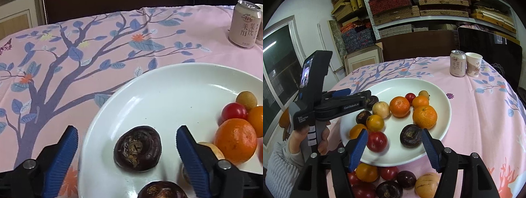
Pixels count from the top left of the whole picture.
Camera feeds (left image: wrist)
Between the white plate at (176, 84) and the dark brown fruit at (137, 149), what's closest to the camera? The dark brown fruit
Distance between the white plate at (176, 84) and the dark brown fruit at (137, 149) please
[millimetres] 103mm
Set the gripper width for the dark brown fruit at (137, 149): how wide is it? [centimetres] 4.3cm
